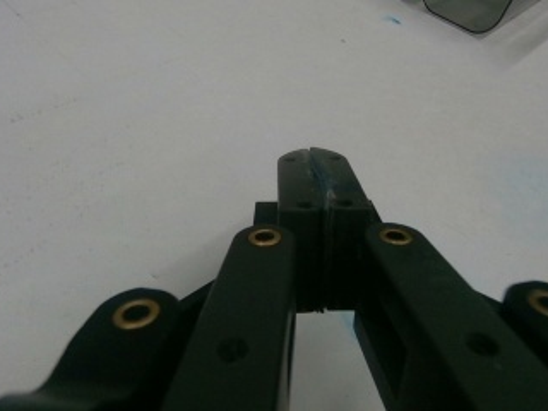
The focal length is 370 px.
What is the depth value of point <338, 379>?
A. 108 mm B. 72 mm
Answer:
A
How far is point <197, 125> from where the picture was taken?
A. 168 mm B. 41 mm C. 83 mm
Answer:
A
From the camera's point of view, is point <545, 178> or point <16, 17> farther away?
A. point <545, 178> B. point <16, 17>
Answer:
B
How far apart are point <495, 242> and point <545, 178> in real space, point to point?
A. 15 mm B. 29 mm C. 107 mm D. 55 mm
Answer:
D
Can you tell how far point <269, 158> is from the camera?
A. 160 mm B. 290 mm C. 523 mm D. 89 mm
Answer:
A
